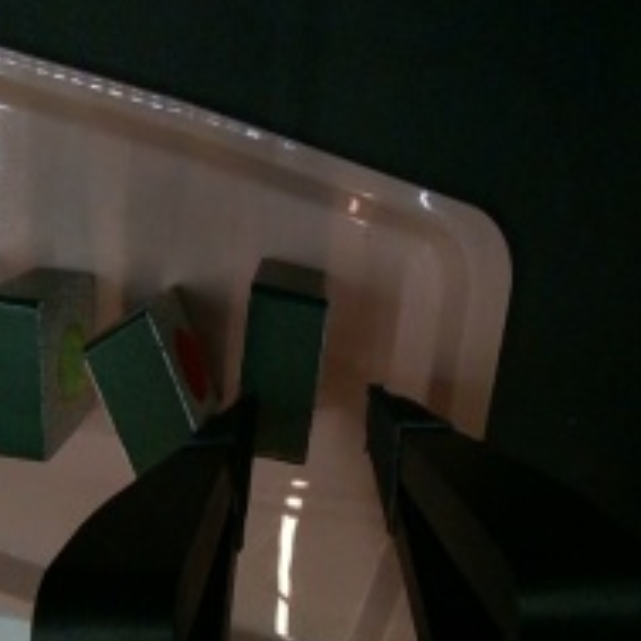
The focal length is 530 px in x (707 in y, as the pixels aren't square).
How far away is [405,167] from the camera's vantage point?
6.48 inches

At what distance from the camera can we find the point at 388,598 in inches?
7.36

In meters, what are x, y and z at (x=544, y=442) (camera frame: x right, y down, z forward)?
(0.075, 0.031, 0.182)

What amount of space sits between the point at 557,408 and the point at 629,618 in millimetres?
114

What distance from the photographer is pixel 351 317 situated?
0.172 metres

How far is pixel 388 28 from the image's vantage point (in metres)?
0.157

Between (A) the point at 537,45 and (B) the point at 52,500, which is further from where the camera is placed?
(B) the point at 52,500

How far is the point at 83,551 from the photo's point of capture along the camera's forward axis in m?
0.075

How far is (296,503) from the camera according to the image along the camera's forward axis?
0.184 m

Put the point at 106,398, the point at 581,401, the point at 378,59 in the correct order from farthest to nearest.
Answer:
1. the point at 581,401
2. the point at 378,59
3. the point at 106,398

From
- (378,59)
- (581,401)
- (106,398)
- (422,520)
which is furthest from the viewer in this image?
(581,401)

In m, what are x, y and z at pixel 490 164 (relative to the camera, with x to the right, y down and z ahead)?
(0.051, -0.035, 0.165)

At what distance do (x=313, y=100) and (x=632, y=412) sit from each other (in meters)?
0.129

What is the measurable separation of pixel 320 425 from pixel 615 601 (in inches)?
4.47

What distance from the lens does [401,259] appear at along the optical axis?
0.169 metres

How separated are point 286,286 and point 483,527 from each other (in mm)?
77

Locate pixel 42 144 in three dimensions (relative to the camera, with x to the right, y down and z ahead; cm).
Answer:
(-8.6, -4.1, 16.1)

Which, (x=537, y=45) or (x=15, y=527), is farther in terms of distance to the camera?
(x=15, y=527)

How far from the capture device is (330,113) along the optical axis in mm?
161

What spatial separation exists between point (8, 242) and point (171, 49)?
2.78 inches

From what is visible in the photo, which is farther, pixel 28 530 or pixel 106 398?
pixel 28 530

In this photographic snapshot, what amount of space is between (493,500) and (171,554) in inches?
2.02

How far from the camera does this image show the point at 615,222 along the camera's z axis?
0.552 ft
